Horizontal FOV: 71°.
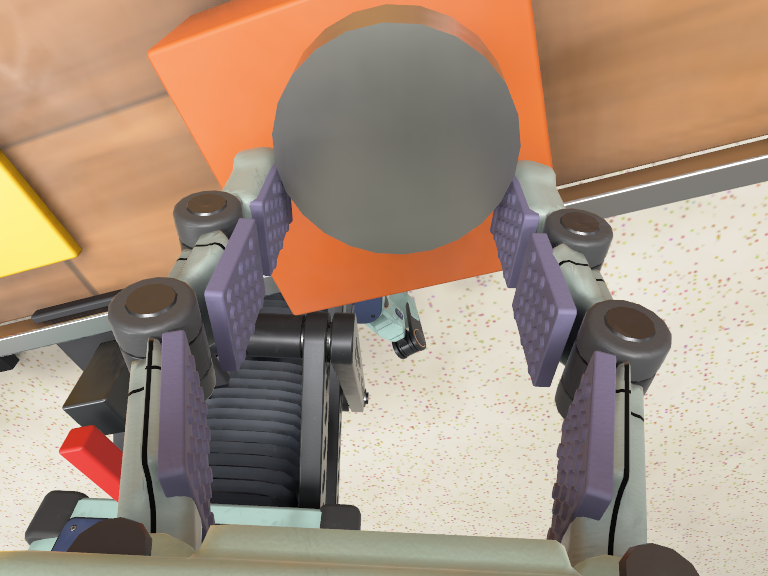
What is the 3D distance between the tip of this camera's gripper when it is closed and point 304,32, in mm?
85

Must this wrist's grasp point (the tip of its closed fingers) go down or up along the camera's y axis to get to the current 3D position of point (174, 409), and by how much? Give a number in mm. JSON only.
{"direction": "down", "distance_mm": 35}

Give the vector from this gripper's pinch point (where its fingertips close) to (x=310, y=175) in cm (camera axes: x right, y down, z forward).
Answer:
(-2.1, -1.1, -0.3)

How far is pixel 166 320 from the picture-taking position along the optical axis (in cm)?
9.1

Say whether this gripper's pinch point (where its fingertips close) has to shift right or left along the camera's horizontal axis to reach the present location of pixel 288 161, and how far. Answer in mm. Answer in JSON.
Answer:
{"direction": "left", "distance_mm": 26}

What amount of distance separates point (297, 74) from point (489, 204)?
0.186 feet

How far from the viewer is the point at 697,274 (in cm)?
136.3

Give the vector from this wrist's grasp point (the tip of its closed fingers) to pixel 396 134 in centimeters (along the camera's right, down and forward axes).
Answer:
(0.1, -2.0, -1.1)

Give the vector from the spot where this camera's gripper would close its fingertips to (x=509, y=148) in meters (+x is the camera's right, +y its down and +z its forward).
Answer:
(0.028, -0.016, -0.010)

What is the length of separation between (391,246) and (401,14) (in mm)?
58

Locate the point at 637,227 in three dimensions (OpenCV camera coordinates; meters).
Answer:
(0.601, -0.143, 1.279)

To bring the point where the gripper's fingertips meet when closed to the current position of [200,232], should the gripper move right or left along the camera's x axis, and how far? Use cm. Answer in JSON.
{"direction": "left", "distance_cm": 4.1}

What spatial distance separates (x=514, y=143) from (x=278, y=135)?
0.185 ft

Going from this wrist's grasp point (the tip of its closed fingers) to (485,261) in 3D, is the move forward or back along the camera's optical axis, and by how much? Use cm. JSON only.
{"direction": "forward", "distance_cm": 10.0}

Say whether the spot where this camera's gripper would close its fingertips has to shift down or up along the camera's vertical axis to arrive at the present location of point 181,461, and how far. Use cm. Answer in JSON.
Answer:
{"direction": "down", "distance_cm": 4.0}

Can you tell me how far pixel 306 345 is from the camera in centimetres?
51.4

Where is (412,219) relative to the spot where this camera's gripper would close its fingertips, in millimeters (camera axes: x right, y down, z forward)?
(5, -1, 4)

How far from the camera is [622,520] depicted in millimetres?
74

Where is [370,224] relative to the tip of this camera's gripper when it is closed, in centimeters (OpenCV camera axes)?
(-0.6, 0.0, 0.6)

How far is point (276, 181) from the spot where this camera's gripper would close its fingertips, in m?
0.031
